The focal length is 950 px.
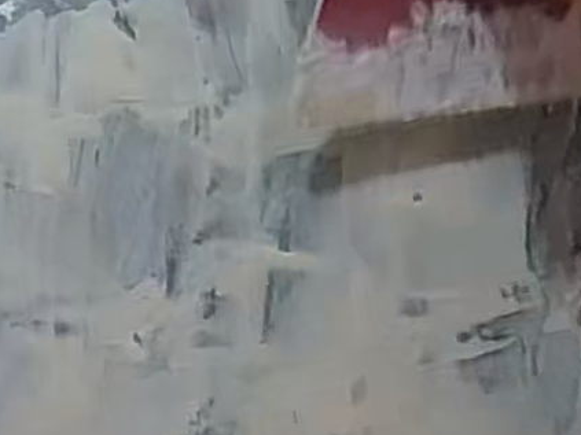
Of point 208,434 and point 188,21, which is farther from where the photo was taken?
point 208,434

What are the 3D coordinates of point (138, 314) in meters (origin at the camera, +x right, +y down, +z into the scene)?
(-0.065, 0.042, 0.406)

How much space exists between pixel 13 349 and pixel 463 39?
22.3 cm

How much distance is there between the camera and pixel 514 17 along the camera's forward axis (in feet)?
1.169

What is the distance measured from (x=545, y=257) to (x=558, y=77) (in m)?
0.085

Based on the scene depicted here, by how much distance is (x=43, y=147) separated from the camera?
37.3 cm

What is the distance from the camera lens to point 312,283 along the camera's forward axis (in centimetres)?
41.4

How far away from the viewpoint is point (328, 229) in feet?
1.331

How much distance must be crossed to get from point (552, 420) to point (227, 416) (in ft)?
0.478

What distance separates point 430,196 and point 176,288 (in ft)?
0.367

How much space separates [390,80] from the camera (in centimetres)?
36.0

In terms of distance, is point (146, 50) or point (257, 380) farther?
point (257, 380)

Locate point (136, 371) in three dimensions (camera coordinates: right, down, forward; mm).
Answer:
(-67, 68, 415)

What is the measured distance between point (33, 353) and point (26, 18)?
14.5 centimetres

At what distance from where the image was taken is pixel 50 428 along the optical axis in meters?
0.416

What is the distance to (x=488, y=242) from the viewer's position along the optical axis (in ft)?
1.380

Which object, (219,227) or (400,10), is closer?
(400,10)

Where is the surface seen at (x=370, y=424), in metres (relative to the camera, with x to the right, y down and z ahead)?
(0.034, 0.092, 0.440)

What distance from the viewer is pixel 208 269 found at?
404 millimetres

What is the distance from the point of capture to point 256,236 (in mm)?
403

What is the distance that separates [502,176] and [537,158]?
16 mm
